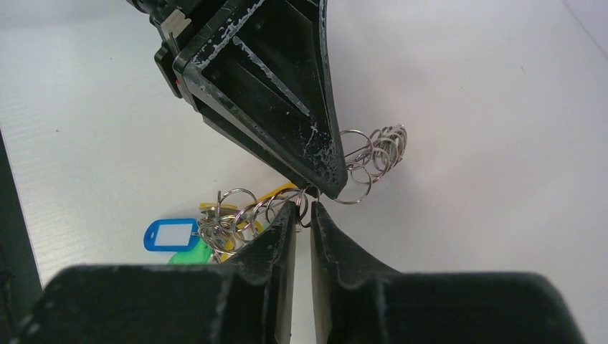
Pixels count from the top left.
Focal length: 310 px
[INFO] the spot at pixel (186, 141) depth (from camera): 246 mm.
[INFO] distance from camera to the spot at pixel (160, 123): 246 mm.
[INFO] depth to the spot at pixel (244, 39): 126 mm.
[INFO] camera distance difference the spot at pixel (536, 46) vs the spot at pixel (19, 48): 172 mm.
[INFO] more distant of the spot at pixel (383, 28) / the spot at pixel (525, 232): The spot at pixel (383, 28).
